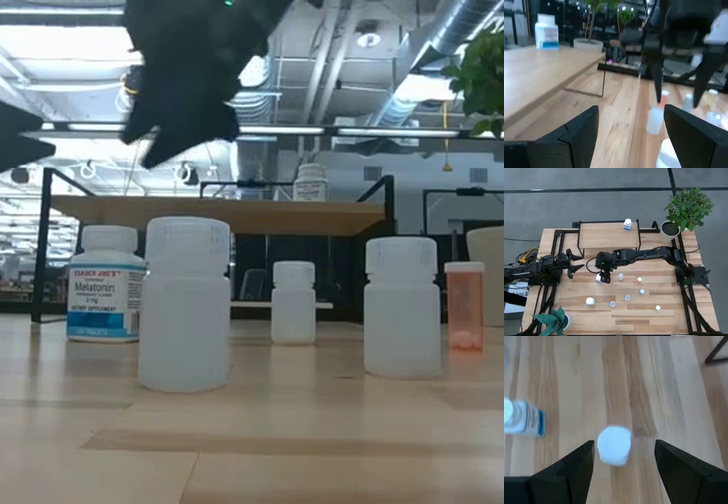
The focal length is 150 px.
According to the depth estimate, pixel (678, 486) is 3.0 in from the camera.
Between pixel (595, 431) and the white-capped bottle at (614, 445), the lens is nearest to the white-capped bottle at (614, 445).
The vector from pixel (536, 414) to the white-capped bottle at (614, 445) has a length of 5.7 in.
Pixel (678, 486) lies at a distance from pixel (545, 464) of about 9.3 in.
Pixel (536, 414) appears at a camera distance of 9.2 in.
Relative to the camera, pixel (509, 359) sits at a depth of 12.3 in.
